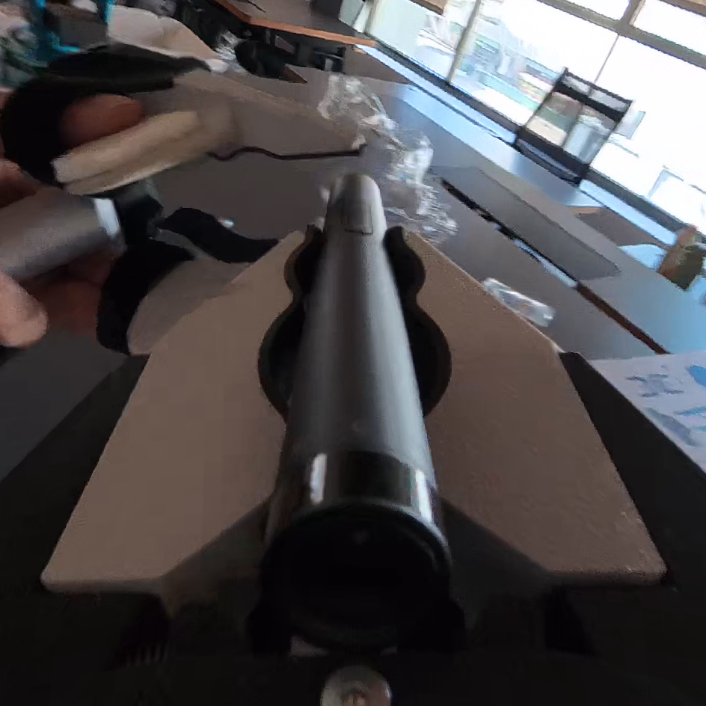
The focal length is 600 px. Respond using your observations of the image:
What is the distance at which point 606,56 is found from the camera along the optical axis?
11.841 feet

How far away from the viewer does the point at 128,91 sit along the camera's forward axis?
0.18 meters

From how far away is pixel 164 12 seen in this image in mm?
4513

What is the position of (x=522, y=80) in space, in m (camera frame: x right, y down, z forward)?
(1.224, -2.004, 4.111)

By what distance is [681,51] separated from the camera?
3252 millimetres

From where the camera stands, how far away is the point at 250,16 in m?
2.58

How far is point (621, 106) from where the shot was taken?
253.1cm

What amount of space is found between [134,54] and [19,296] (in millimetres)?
84

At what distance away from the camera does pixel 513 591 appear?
2.67 inches

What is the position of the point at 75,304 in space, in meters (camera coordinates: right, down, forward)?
(-0.094, -0.019, 0.207)

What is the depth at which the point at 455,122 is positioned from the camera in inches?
101.90

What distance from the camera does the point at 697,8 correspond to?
3.13 meters

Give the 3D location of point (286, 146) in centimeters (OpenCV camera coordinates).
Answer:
(-1.9, -6.1, 16.7)
